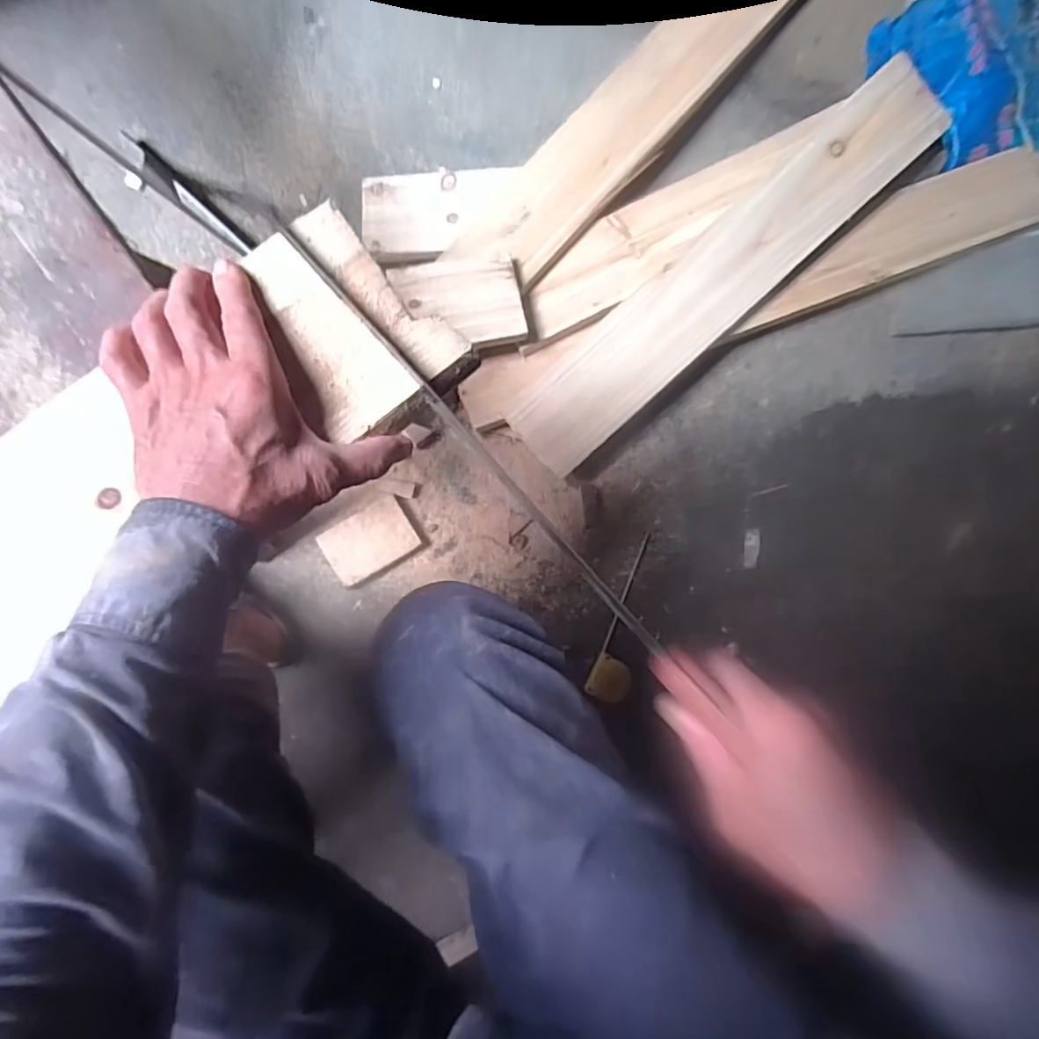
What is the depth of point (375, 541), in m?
0.798
